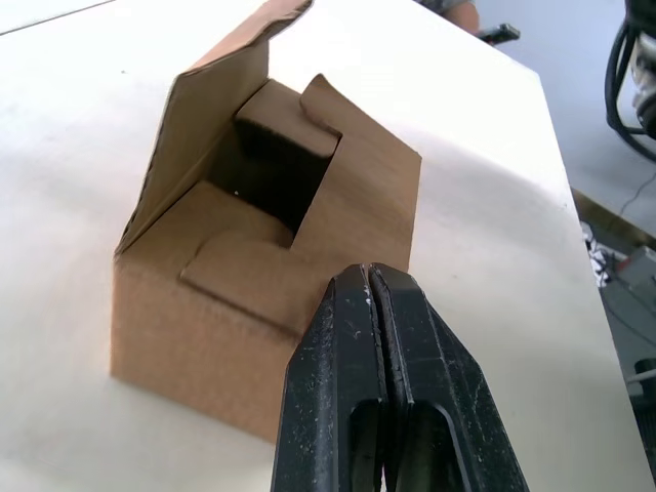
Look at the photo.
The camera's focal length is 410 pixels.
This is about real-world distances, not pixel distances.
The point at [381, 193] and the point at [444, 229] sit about 11 cm from each other.
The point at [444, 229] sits 24 cm from the camera.
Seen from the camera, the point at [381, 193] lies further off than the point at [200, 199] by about 3 cm.
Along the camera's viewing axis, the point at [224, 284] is 9 cm out.
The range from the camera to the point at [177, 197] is 10 cm.
